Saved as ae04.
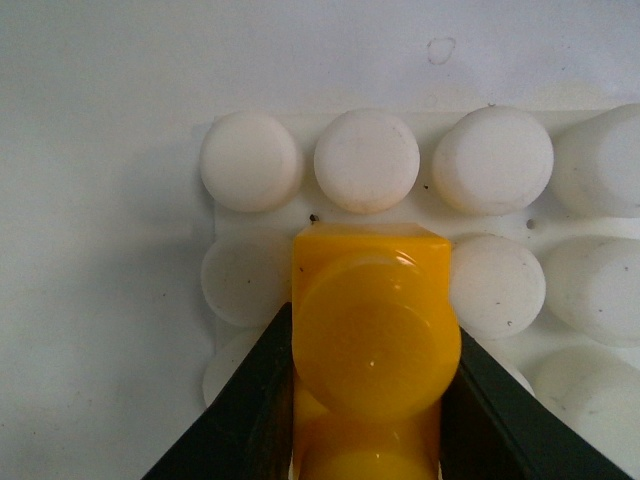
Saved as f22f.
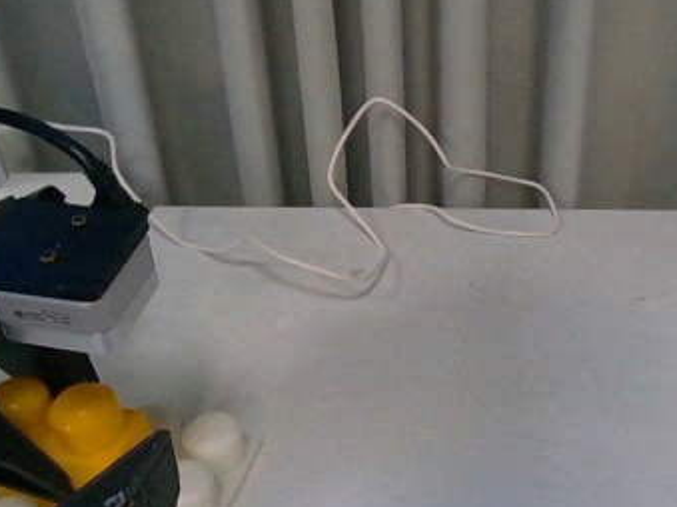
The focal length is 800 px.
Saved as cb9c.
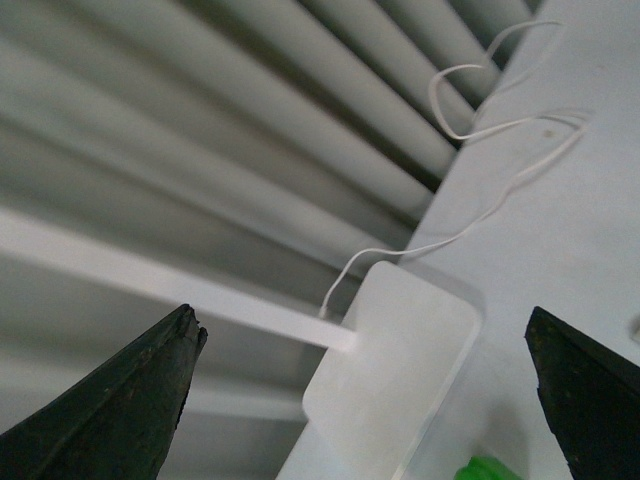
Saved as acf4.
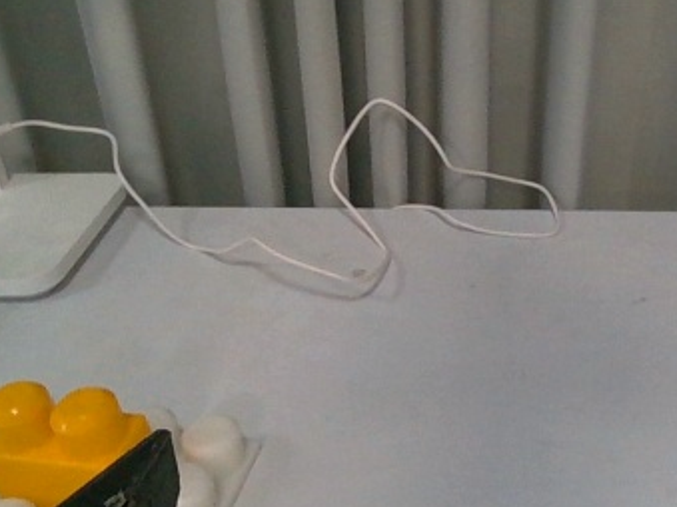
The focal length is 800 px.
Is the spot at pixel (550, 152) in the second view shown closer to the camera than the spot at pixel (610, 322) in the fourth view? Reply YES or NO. NO
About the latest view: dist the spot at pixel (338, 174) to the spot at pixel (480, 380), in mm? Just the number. 244
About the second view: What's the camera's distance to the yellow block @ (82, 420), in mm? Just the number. 309
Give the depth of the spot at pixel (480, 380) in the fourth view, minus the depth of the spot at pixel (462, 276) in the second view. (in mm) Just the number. -90
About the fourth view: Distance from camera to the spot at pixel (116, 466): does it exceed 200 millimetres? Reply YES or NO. NO
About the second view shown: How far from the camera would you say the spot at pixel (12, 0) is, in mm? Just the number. 618
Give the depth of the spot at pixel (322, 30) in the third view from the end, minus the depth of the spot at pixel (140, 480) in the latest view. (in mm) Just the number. 474
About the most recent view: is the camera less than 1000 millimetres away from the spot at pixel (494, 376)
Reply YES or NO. YES
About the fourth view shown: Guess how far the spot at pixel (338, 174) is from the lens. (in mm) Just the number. 610
